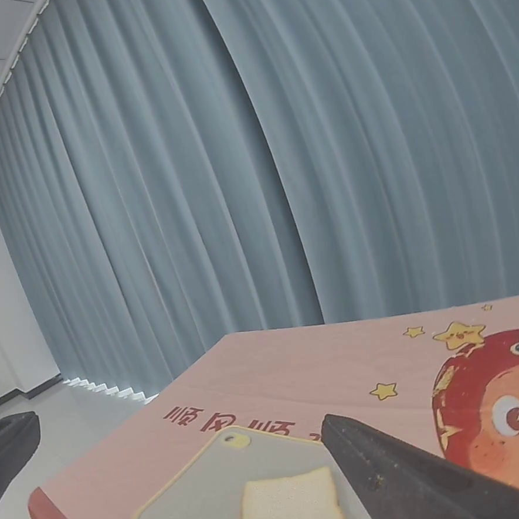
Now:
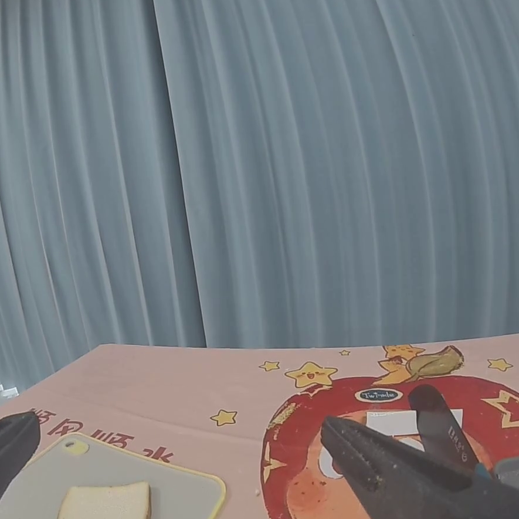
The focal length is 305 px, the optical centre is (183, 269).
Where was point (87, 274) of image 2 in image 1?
[190, 268]
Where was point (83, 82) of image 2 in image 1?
[147, 82]
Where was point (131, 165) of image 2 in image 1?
[215, 152]
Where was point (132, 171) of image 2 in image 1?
[218, 158]
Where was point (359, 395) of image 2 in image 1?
[515, 349]
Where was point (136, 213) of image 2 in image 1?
[231, 199]
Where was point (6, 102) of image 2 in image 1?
[75, 120]
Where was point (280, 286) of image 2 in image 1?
[392, 248]
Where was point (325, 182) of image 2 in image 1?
[421, 130]
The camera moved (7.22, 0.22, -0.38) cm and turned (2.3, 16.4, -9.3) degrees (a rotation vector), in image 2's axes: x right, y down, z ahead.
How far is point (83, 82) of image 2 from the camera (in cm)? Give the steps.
Same point in image 1: (147, 82)
Lens distortion: too large to triangulate
Depth by eye: about 121.3 cm
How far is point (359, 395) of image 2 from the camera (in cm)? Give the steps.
Same point in image 1: (515, 349)
Lens distortion: too large to triangulate
Depth by eye: about 37.0 cm
